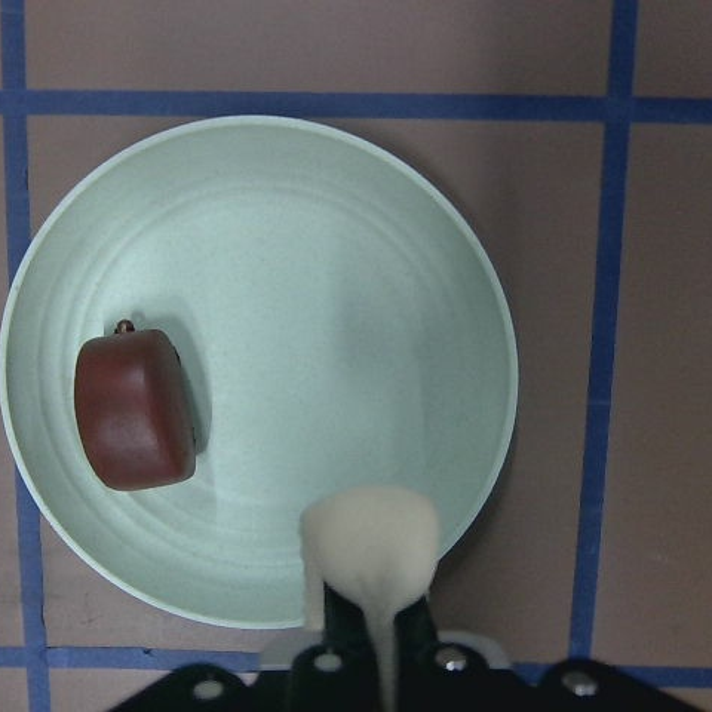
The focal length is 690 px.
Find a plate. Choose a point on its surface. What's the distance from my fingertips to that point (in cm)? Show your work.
Where the fingertips would meet: at (368, 604), depth ≈ 16.0 cm
Plate: at (327, 251), depth ≈ 27.5 cm
Ahead = object depth − fingertip depth = 27.5 − 16.0 = 11.5 cm
Right of the fingertips ≈ -0.8 cm
Down from the fingertips ≈ -10.0 cm
Distance = √(ahead² + right² + down²) = √(11.5² + (-0.8)² + (-10.0)²) = 15.3 cm
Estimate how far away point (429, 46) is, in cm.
26.7
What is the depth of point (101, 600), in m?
0.30
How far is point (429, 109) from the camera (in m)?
0.27
